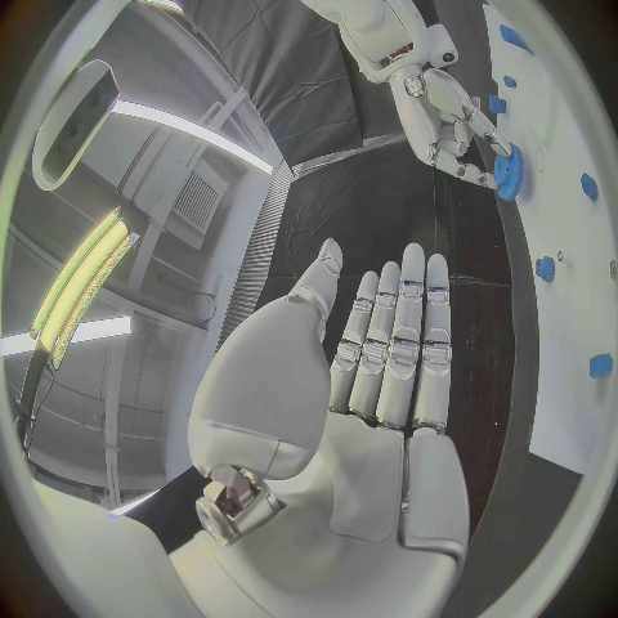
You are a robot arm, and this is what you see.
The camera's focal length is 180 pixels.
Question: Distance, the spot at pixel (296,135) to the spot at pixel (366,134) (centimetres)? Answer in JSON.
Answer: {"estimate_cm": 51.3}

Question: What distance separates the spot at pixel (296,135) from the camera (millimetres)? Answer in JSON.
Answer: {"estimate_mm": 1055}

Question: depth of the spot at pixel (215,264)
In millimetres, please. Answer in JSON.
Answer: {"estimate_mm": 1979}

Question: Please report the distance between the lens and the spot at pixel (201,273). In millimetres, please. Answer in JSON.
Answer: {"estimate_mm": 1998}

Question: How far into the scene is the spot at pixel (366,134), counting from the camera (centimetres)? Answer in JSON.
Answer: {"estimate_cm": 97.3}

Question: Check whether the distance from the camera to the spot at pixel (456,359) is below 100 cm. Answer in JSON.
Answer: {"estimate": true}

